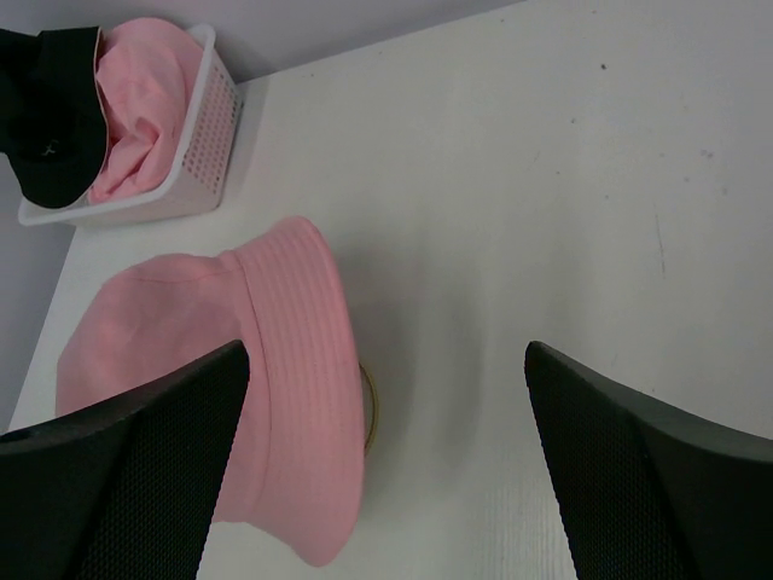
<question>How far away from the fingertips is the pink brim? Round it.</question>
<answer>around 20 centimetres</answer>
